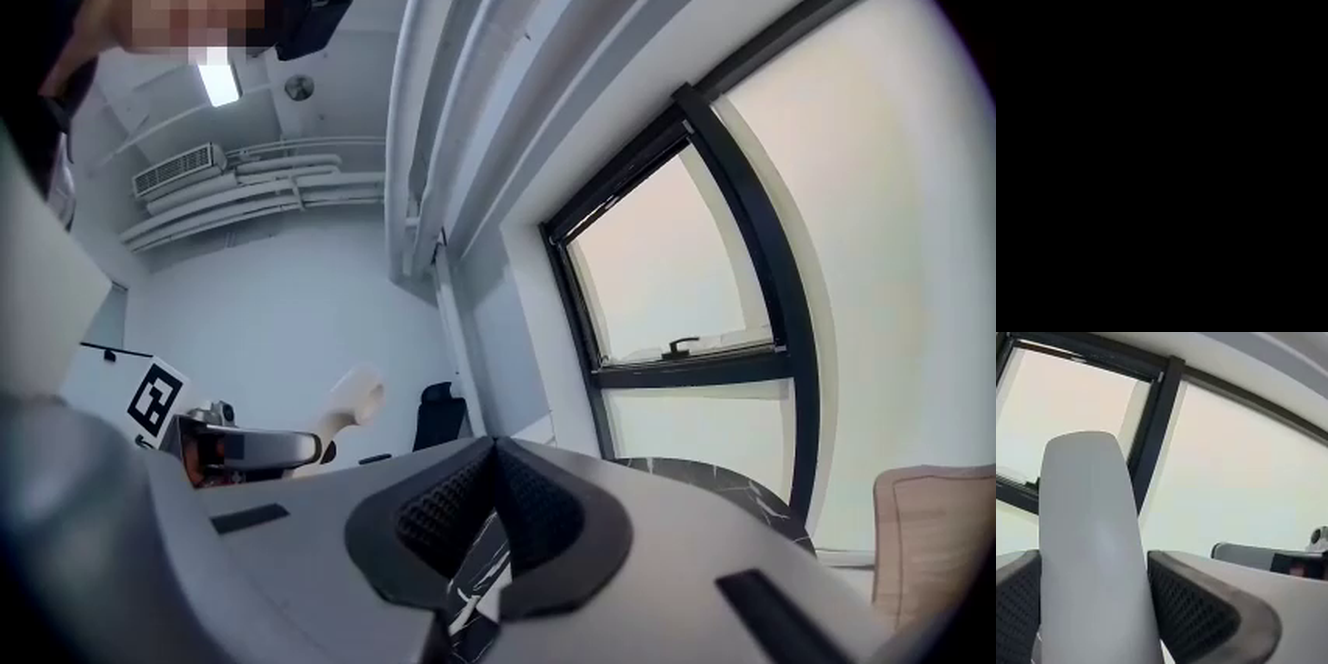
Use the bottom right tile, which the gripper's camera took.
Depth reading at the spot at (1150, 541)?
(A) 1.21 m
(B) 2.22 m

(A)

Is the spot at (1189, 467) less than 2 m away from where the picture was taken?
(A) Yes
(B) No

(A)

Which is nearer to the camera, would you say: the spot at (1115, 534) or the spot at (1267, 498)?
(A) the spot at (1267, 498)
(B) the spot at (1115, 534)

(B)

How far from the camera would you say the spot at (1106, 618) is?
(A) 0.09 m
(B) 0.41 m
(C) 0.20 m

(A)

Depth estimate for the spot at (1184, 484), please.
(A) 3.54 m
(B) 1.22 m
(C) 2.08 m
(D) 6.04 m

(B)

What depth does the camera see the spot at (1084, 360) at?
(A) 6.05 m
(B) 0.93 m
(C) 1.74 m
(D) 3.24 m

(B)

